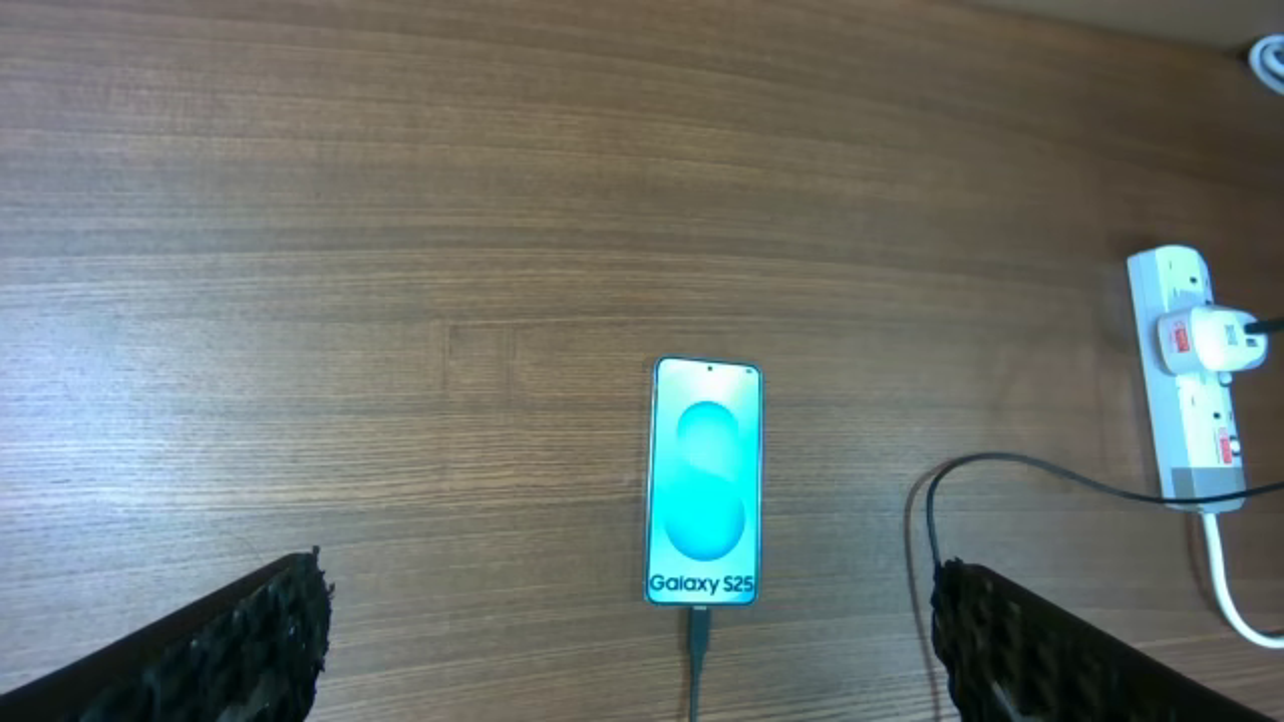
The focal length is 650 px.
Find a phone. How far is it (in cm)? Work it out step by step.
Pixel: (707, 402)
Endpoints: (702, 605), (707, 360)
Span in the image = √((707 - 702)² + (605 - 360)²) = 245 px
Real span ≈ 14.6 cm
Distance = focal length · real span / span in the image = 650 · 14.6 / 245 = 38.7 cm
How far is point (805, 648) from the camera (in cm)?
40.0
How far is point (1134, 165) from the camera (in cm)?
55.7
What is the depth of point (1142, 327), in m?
0.516
